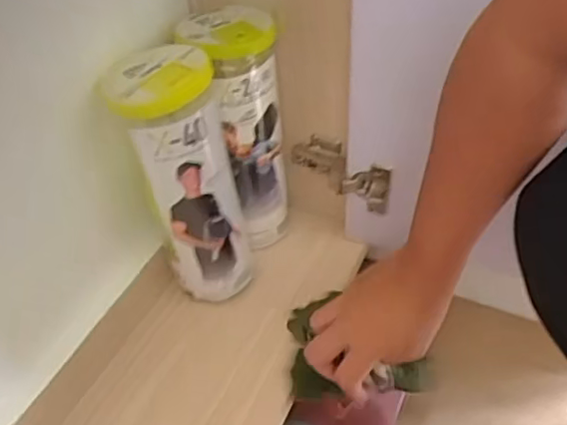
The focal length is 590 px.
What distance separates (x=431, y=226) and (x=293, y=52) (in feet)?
0.727

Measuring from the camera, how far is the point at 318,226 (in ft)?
2.093

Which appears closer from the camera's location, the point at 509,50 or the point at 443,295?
the point at 509,50

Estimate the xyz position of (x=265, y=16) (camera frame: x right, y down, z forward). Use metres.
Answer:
(-0.016, -0.169, 0.510)

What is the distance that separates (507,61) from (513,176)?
8.4 cm

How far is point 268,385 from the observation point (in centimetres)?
50.2

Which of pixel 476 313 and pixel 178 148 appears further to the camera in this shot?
pixel 476 313

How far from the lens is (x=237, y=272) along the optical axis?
54.4cm

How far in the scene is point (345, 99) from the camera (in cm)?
57.1

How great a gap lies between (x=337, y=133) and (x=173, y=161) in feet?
0.668

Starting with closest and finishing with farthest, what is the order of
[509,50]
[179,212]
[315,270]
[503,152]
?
[509,50] < [503,152] < [179,212] < [315,270]

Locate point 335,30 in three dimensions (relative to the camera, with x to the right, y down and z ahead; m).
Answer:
(0.046, -0.160, 0.519)

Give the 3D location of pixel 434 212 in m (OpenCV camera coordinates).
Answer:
(0.103, 0.000, 0.404)

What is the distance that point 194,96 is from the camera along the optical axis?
41.6cm

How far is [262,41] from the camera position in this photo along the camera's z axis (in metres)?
0.472

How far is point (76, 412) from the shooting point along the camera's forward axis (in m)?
0.489

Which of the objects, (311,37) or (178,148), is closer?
(178,148)

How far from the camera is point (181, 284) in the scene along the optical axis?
57.2cm

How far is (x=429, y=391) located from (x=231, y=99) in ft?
1.170

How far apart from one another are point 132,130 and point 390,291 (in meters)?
0.221

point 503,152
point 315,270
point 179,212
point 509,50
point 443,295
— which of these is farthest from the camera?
point 315,270

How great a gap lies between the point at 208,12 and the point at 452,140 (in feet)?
0.847

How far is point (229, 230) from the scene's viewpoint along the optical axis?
50.8cm
